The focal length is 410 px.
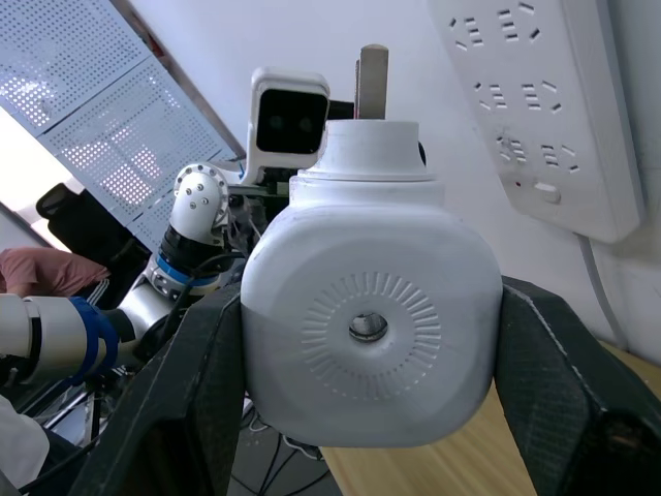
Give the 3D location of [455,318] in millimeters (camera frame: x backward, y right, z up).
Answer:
(-84, 25, -15)

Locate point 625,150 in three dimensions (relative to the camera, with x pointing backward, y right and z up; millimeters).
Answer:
(-224, 163, 54)

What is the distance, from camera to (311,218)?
81 mm

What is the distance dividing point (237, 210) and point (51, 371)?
0.616 feet

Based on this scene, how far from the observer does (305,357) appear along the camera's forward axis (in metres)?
0.086

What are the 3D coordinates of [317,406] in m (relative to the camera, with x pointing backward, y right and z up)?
(-0.089, -0.004, -0.035)

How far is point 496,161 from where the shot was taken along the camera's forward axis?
11.54 inches

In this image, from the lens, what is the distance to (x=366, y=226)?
81 mm

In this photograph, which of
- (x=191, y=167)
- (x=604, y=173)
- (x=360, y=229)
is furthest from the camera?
(x=191, y=167)

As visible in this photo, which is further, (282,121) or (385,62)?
(282,121)

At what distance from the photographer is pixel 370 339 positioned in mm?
90

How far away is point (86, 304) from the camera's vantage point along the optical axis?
0.341 m

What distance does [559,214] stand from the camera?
27.9 cm

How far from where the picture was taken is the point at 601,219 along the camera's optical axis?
9.79 inches

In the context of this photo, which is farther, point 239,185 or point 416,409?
point 239,185

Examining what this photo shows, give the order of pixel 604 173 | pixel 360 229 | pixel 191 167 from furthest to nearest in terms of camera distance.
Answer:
pixel 191 167, pixel 604 173, pixel 360 229

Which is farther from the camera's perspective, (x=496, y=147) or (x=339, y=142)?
(x=496, y=147)

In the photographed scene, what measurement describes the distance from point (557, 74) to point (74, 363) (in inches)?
15.04

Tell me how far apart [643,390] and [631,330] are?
1.192 feet

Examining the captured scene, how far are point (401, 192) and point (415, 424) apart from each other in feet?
0.167

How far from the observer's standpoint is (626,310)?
0.340 m

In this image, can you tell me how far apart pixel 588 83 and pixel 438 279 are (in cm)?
18.4
